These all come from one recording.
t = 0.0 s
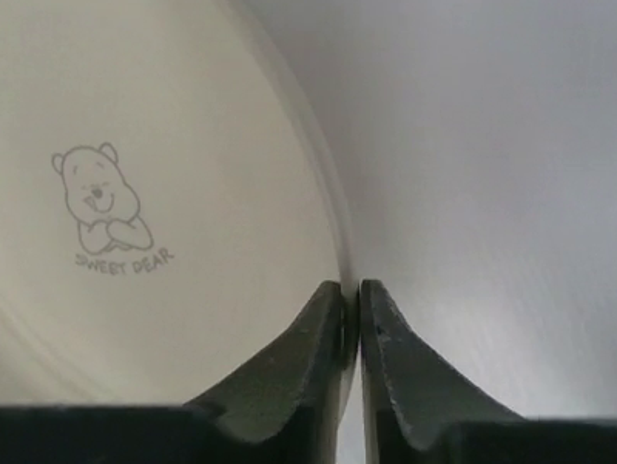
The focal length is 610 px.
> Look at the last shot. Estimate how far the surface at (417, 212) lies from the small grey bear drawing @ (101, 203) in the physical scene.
11 cm
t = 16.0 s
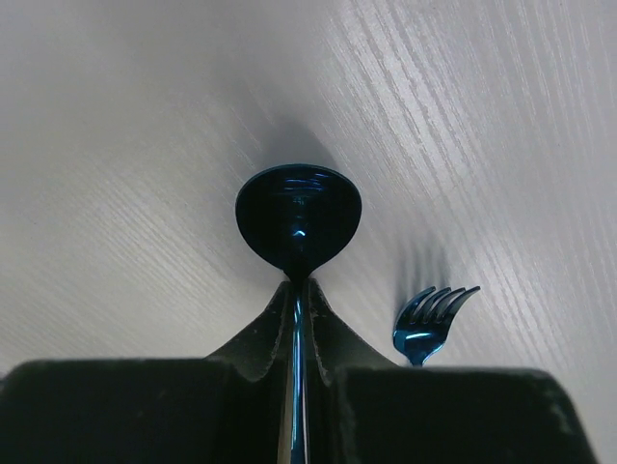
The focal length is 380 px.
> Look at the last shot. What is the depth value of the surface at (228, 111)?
11 cm
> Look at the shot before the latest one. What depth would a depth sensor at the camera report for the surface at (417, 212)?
23 cm
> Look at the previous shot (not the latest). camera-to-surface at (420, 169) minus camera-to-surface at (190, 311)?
3 cm
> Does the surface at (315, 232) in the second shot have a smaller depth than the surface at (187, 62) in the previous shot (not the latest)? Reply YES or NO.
YES
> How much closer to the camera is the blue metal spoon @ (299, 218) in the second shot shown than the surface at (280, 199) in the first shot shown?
6 cm
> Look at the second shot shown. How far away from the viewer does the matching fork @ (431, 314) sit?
16 cm
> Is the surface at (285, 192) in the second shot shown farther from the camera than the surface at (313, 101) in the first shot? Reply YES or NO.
NO
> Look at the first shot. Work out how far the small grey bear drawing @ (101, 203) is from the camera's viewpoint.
19 cm
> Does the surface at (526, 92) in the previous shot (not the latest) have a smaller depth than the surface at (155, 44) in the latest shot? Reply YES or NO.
NO
